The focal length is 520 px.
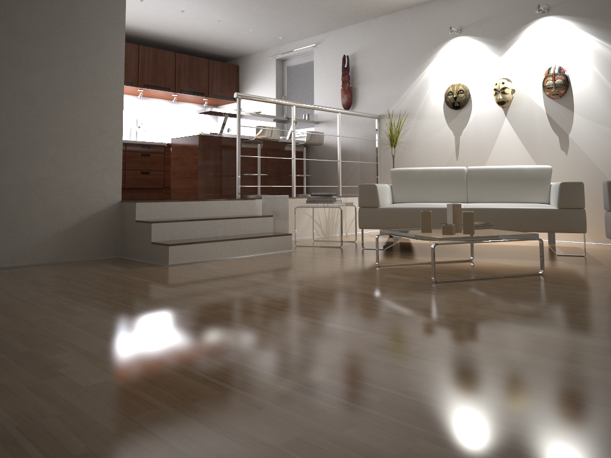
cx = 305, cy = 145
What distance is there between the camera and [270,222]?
15.5 feet

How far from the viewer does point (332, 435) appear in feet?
3.68

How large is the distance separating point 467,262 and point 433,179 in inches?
52.3

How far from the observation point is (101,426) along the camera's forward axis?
1.17 m

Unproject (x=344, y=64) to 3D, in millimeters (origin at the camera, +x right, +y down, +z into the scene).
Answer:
(536, -1107, 7161)

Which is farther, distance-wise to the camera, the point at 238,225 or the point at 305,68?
the point at 305,68

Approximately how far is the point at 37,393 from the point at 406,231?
2.47m

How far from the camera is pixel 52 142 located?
390cm

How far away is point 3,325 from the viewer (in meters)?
2.06

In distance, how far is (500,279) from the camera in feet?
9.93

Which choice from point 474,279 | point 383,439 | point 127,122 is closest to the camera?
point 383,439

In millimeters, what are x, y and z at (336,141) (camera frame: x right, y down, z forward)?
(431, -62, 7323)

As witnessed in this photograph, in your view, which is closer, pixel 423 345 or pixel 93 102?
pixel 423 345

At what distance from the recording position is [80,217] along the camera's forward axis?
4010mm

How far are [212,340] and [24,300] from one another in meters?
1.25

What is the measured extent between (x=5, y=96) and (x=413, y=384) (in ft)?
11.4

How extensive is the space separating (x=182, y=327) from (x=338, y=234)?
13.7 feet

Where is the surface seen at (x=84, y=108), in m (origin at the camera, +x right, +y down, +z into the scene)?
(-1.73, -0.29, 4.09)

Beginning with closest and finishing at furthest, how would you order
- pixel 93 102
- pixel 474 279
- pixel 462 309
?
1. pixel 462 309
2. pixel 474 279
3. pixel 93 102

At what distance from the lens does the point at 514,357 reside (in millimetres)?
1635

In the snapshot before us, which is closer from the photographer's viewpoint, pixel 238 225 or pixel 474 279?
pixel 474 279

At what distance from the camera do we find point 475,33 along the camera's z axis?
233 inches

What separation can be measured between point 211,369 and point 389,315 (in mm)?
909
